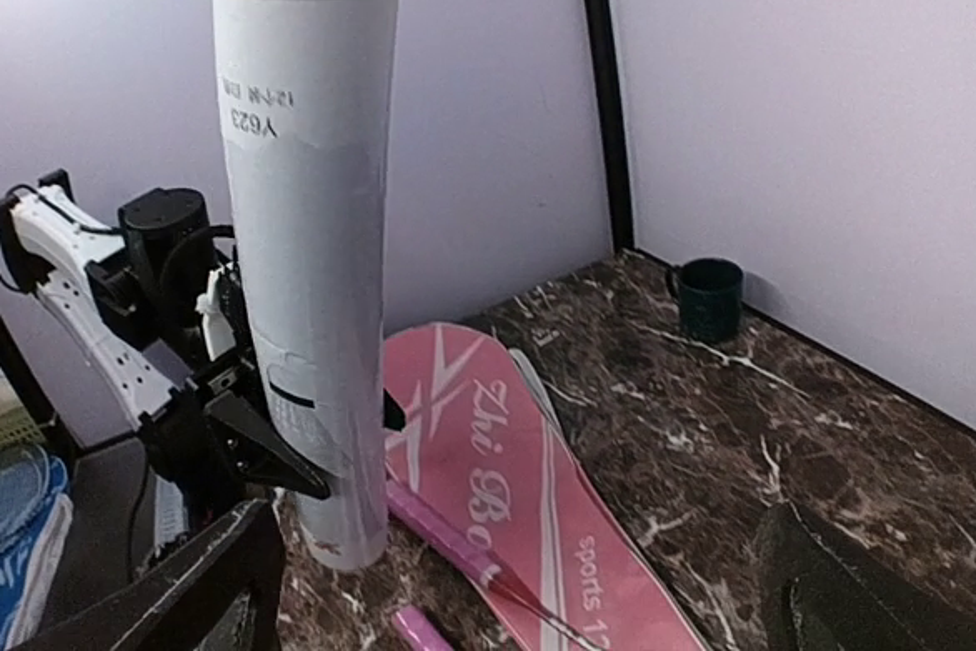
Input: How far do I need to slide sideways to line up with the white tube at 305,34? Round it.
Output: Left: 0.06 metres
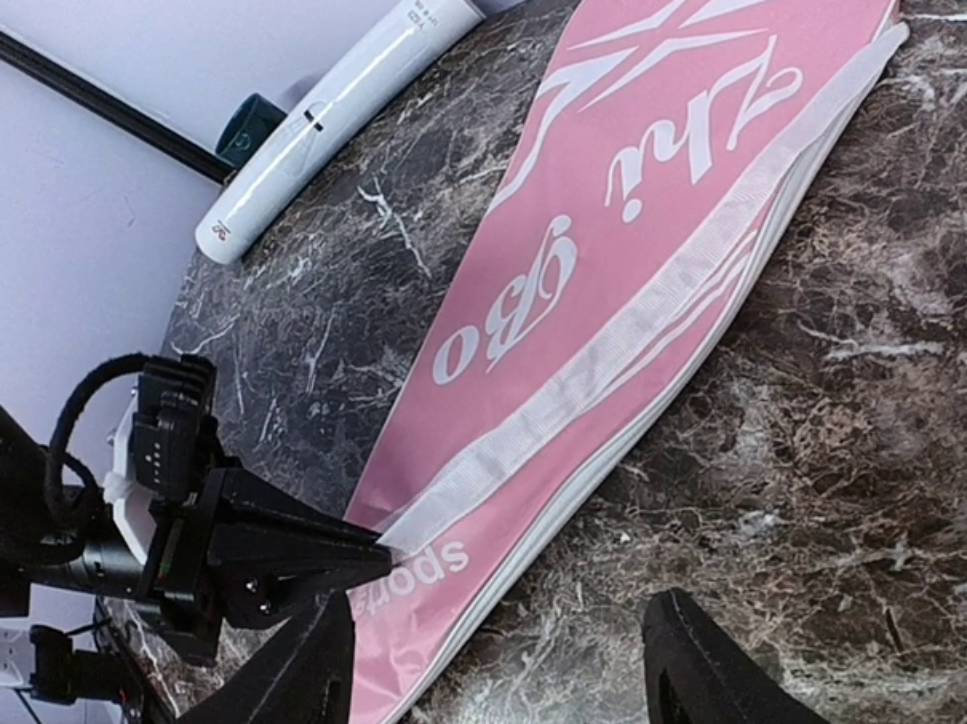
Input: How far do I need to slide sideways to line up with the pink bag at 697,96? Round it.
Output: Right: 0.10 metres
